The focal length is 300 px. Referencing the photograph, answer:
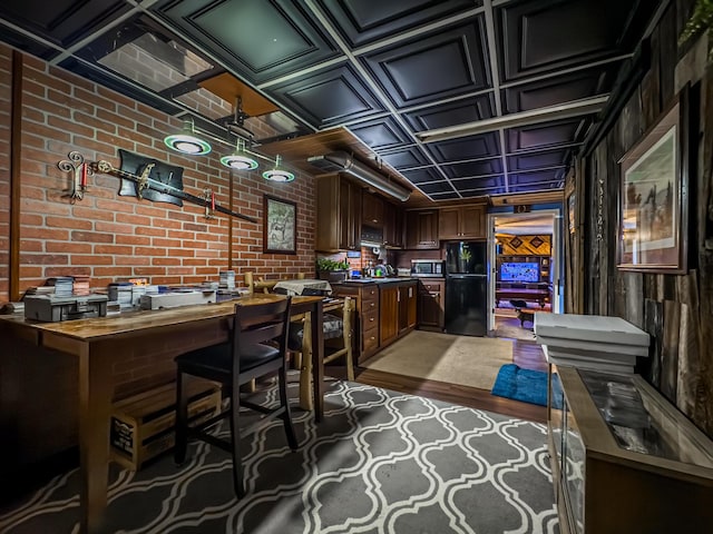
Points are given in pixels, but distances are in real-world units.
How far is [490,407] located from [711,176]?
2036 mm

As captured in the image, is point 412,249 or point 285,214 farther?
point 412,249

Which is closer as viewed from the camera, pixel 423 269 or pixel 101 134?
pixel 101 134

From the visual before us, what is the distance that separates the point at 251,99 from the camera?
2041 millimetres

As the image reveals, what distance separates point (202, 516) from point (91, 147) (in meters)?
2.12

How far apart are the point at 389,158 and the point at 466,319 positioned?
10.6 feet

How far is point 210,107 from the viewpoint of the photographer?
7.55 ft

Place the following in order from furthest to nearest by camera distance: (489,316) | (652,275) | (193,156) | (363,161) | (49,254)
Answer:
(489,316), (363,161), (193,156), (49,254), (652,275)

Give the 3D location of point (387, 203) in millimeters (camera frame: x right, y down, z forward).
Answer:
(525, -1098, 5113)

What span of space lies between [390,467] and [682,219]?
1707 millimetres

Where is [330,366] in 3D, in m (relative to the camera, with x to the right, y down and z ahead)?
(-0.30, 1.13, 3.38)

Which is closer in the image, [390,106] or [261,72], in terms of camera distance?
[261,72]

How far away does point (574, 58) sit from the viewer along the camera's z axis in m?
1.63

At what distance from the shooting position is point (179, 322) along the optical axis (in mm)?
1331

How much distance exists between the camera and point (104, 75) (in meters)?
1.77

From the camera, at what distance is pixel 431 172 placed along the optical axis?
144 inches

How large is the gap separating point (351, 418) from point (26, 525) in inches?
64.5

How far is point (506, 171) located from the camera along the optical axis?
11.8ft

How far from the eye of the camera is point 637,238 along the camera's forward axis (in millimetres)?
1418

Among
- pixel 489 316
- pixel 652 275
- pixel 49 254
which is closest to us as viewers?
pixel 652 275

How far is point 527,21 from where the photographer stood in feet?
4.55

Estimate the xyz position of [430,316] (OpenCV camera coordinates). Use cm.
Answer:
(134, 90, 540)

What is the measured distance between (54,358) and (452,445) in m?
2.37
